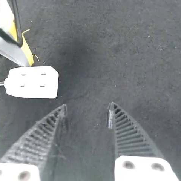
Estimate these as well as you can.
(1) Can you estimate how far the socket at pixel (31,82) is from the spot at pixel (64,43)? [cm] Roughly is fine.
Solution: roughly 7 centimetres
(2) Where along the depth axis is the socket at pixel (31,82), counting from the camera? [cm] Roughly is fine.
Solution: roughly 16 centimetres
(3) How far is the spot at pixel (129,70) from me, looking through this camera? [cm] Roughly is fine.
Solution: roughly 18 centimetres
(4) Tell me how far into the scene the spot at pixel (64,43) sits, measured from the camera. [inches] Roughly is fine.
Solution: roughly 8 inches
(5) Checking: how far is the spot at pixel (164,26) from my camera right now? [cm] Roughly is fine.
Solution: roughly 20 centimetres
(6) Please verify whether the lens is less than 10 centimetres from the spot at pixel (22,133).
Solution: no
